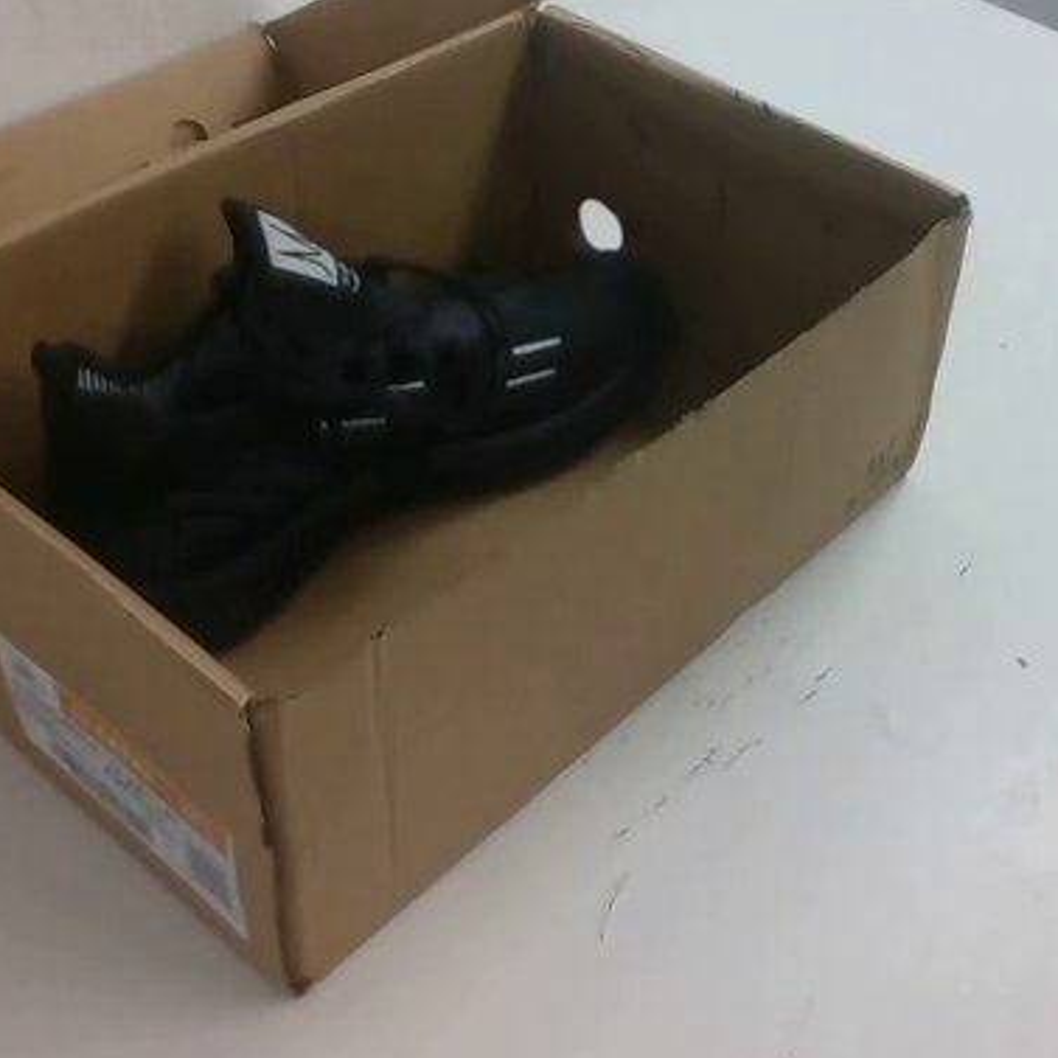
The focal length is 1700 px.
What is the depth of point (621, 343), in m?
0.667
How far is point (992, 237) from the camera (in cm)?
81.7
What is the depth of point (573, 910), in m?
0.518
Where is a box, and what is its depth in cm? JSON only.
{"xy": [430, 116], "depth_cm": 67.5}
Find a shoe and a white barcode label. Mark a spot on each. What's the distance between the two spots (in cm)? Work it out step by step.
Shoe: at (343, 394), depth ≈ 57.9 cm
White barcode label: at (63, 725), depth ≈ 50.1 cm
Gap across the image ≈ 12.0 cm
Depth gap = 57.9 - 50.1 = 7.8 cm
Straight-line distance = √(gap across the image² + depth gap²) = √(12.0² + 7.8²) = 14.3 cm
